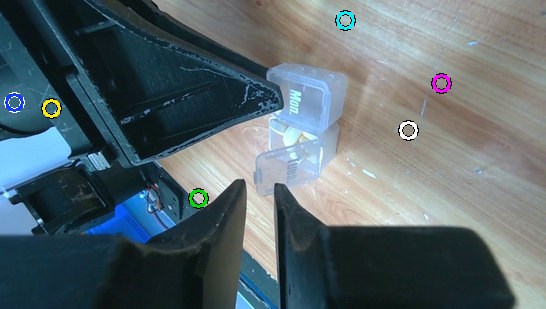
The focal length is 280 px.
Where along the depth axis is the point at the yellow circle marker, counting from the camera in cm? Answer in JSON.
{"value_cm": 11.6}

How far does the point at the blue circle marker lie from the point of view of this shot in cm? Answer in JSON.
{"value_cm": 12.3}

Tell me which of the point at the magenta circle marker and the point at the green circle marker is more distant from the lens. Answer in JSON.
{"value": "point at the green circle marker"}

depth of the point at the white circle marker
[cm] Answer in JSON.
{"value_cm": 13.8}

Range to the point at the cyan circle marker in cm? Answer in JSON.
{"value_cm": 13.3}

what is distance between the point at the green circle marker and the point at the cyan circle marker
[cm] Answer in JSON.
{"value_cm": 28.6}

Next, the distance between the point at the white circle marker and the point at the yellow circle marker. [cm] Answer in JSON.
{"value_cm": 16.3}

